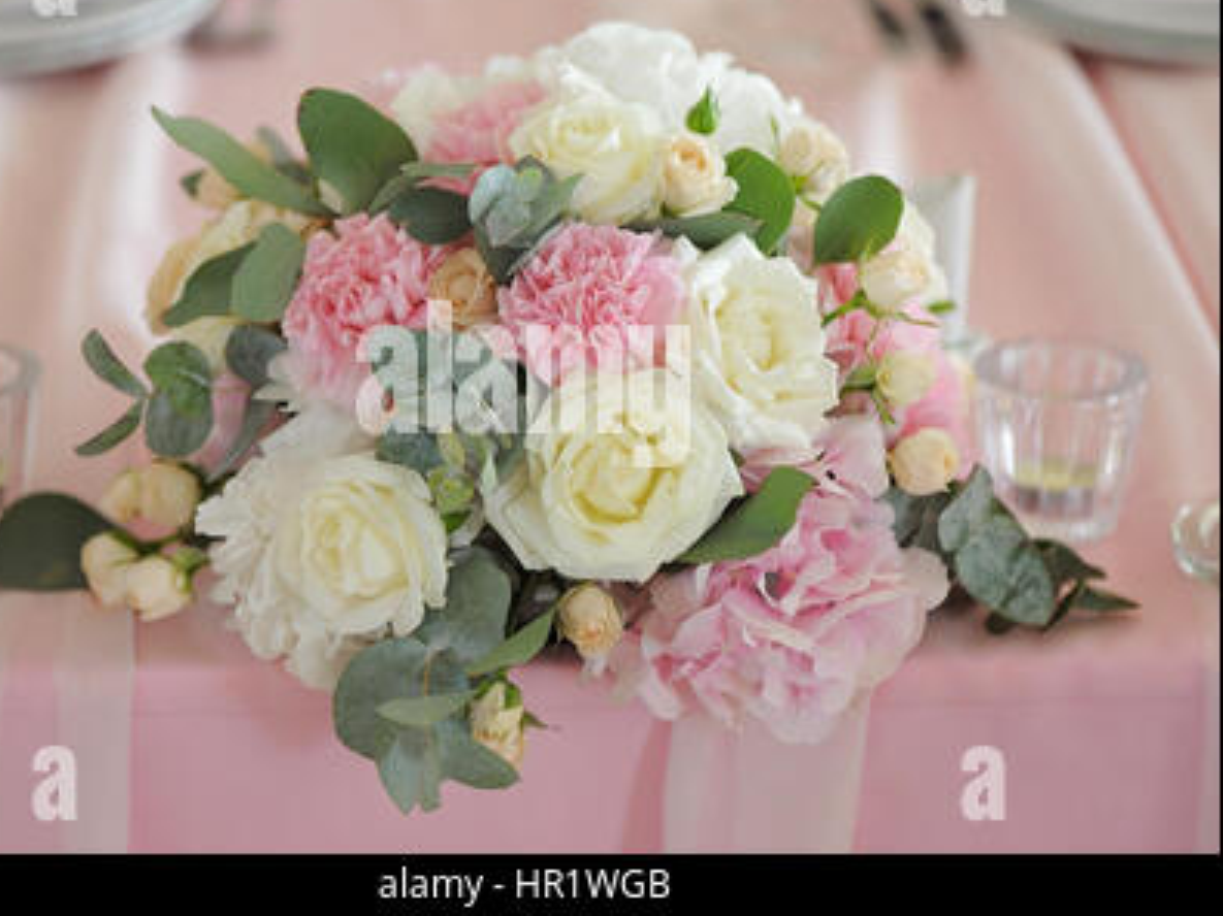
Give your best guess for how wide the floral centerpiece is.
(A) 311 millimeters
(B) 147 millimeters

A

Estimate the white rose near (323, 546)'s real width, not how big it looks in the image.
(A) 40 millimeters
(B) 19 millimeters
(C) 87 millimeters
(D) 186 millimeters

C

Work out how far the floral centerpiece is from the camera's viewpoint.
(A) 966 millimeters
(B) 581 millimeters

A

